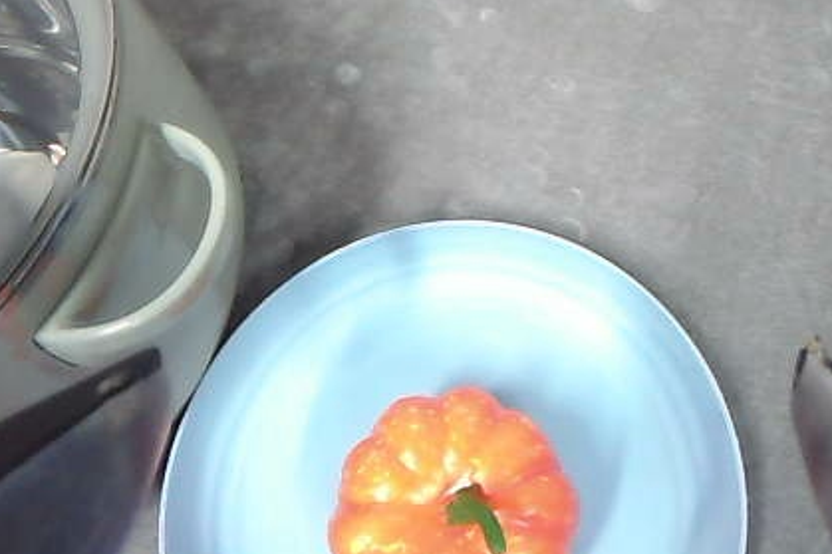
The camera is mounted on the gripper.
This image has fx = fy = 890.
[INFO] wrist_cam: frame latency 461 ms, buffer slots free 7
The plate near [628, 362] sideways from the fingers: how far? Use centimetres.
5.5 cm right
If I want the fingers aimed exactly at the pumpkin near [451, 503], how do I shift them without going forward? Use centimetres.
1.0 cm left, 11.3 cm down
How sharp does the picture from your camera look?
It looks rather soft and slightly blurry, without much fine detail.
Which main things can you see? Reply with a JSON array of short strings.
["light blue plate", "orange pumpkin-like object with a green stem", "metal pot with a handle", "grey surface"]
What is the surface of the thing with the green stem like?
It is shiny and divided into rounded, bumpy ribs.
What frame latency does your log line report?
461 ms
